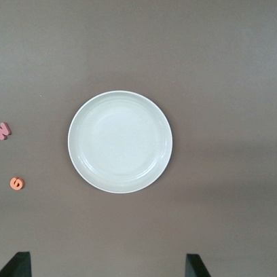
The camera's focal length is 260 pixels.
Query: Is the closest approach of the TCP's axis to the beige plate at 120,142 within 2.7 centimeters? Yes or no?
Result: No
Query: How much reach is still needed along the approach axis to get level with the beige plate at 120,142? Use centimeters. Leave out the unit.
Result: 36.4
